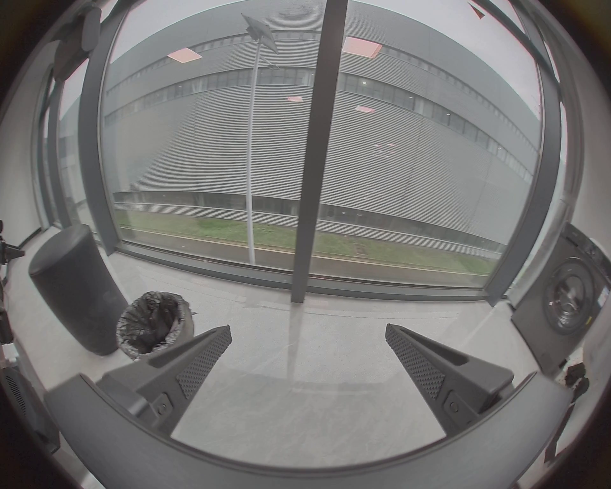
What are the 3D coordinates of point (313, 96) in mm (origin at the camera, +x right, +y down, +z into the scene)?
(24, -409, 360)

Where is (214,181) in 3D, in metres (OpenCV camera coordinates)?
(-0.408, -0.287, 0.662)

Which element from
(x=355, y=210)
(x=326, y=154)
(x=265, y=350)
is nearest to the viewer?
(x=326, y=154)

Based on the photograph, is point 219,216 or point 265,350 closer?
point 265,350

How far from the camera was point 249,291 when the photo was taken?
2.580ft

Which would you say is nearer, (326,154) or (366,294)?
(326,154)

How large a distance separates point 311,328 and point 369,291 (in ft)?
1.209

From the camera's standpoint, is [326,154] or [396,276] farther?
[396,276]

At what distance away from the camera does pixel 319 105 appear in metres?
0.370

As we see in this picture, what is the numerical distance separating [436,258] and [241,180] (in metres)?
1.065

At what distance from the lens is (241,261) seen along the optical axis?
34.32 inches

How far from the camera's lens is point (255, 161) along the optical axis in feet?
2.020

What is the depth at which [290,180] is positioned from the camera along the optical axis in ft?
2.124

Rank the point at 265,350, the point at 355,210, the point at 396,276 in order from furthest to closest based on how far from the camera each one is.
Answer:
the point at 396,276 → the point at 355,210 → the point at 265,350

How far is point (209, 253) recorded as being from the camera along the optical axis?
0.864 metres

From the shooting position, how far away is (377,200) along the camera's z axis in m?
0.650

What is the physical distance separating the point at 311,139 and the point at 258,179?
31.6cm

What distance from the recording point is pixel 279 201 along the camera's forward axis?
27.34 inches

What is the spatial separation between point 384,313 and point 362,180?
63.4 centimetres

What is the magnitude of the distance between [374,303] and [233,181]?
90.1cm

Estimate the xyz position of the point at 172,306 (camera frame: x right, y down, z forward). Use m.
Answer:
(-0.404, 0.187, 0.404)

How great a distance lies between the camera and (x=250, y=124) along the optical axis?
54.1cm

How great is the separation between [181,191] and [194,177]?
118 millimetres
